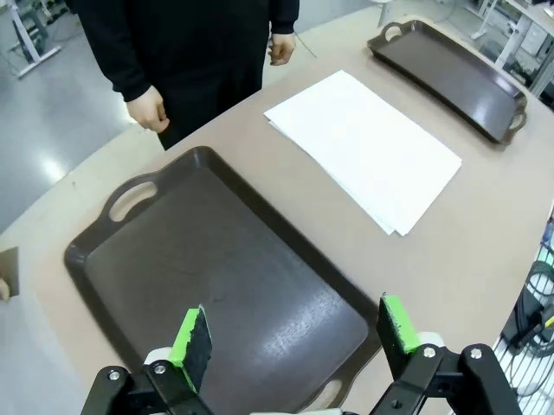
Input: Need depth of point <280, 253> from the camera. (in centimeters) Answer in a sentence.
Output: Its depth is about 41.9 cm.
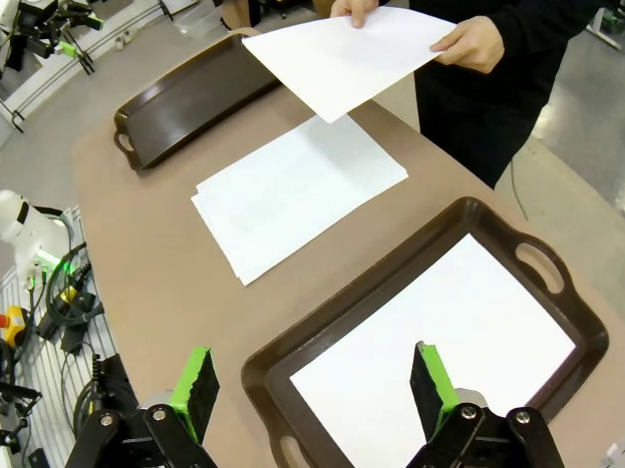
Input: Need depth of point <561, 150> from the camera. (in centimeters) Answer in a sentence.
Output: Its depth is about 152.4 cm.
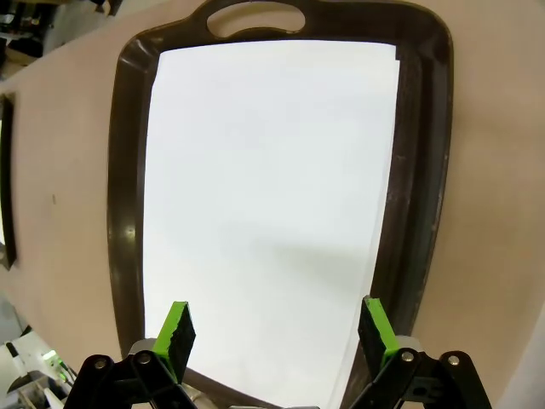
Input: Need depth of point <76, 143> from the camera. (in centimeters) Answer in a sentence.
Output: Its depth is about 33.9 cm.
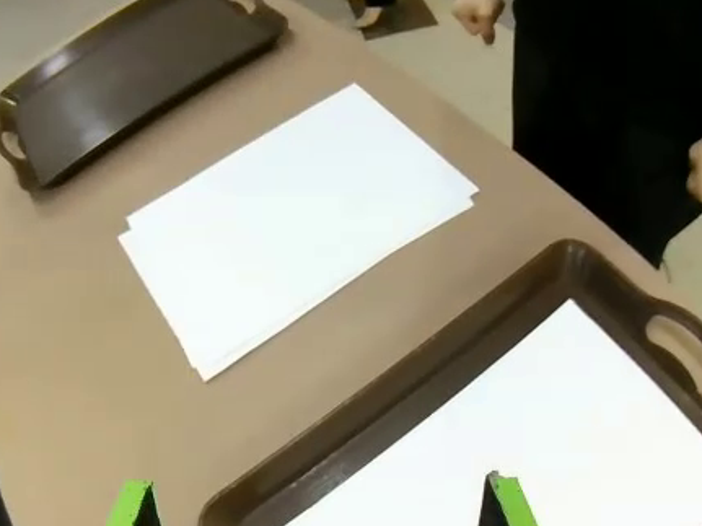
Input: Need depth of point <59, 375> from the camera. (in centimeters) Answer in a sentence.
Output: Its depth is about 51.3 cm.
